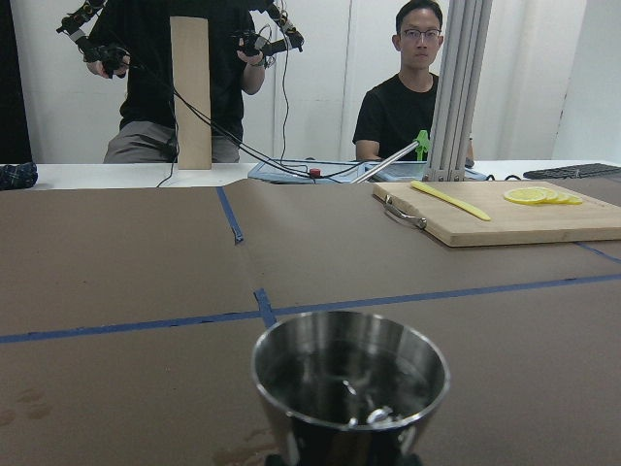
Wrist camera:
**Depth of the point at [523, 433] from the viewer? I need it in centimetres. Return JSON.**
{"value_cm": 25.0}

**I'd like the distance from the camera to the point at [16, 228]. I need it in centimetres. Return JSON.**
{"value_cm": 50.7}

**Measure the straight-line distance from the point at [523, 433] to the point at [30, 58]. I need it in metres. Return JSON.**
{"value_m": 2.540}

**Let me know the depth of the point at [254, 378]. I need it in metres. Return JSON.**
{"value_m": 0.153}

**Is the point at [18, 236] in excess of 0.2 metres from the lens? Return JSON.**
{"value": true}

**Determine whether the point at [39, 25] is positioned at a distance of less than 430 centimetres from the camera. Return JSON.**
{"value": true}

